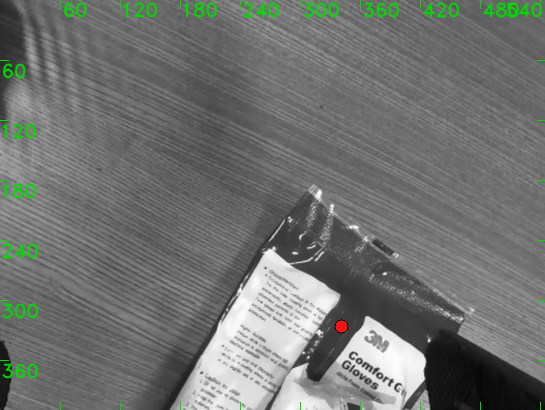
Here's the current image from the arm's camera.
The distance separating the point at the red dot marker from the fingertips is 6.3 inches.
